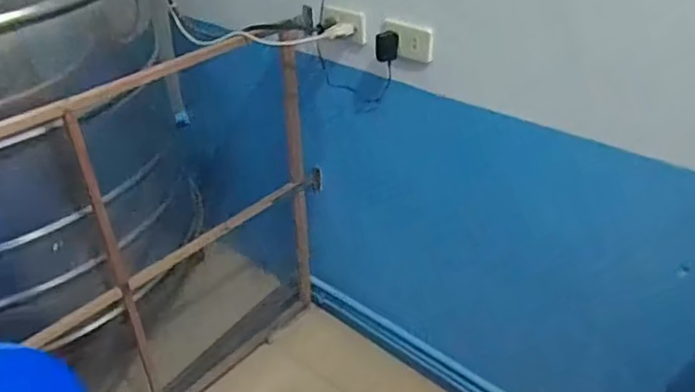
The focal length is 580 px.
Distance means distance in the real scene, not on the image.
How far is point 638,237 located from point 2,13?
1.25 m

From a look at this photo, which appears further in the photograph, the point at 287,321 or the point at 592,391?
the point at 287,321

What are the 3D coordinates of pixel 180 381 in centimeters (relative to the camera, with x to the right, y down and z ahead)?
(-45.7, 50.5, 159.4)

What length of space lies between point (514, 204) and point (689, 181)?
0.41 meters

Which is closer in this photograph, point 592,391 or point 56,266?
point 56,266

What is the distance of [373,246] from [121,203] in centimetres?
68.8

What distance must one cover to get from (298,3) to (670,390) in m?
1.14

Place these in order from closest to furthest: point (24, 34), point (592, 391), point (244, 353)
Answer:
point (24, 34)
point (592, 391)
point (244, 353)

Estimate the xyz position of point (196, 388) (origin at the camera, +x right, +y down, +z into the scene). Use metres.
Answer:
(-0.414, 0.527, 1.598)

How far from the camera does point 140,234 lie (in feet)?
4.26

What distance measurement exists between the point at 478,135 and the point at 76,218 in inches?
34.05

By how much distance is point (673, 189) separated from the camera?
1.00 m

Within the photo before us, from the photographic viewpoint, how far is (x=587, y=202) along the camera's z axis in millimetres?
1181

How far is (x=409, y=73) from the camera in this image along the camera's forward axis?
1193 mm

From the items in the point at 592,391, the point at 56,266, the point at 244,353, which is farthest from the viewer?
the point at 244,353

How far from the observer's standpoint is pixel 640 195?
1067mm

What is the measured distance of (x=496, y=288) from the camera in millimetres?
1447

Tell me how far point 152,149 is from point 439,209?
704 mm

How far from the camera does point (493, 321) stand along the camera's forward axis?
1.47 m

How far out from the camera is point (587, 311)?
4.168 ft

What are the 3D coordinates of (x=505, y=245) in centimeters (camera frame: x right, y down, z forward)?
(37.6, 11.9, 139.2)

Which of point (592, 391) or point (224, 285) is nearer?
point (592, 391)

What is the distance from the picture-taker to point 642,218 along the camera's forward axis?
1.09 metres
